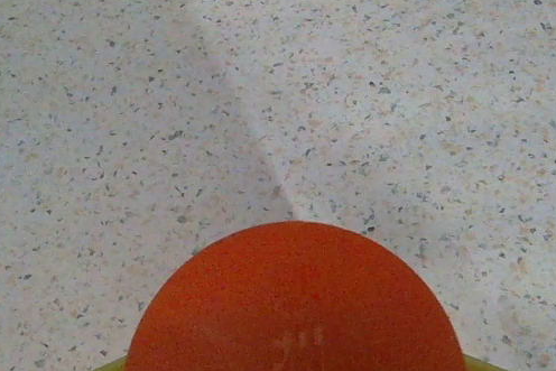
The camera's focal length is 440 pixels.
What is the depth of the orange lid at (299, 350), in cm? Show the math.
Real size ≈ 5.0 cm
Endpoints: (130, 350), (460, 350)
Apparent size = 460 - 130 = 330 px
Depth = focal length · real size / apparent size = 440 · 5.0 / 330 = 6.7 cm
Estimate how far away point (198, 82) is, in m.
0.221
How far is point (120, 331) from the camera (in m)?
0.180
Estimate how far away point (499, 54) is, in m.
0.206
